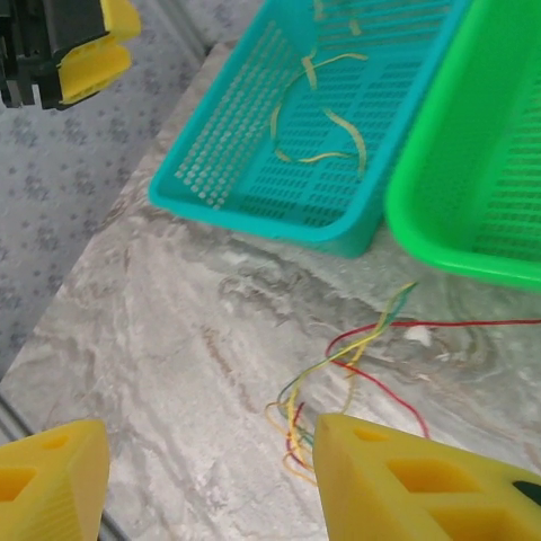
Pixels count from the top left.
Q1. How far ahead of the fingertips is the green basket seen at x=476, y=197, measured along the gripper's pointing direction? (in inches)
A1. 12.2in more.

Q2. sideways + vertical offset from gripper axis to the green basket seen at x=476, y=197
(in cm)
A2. Aligning the claw with the green basket seen at x=476, y=197 in the tool frame takes 24.2cm to the right and 3.5cm down.

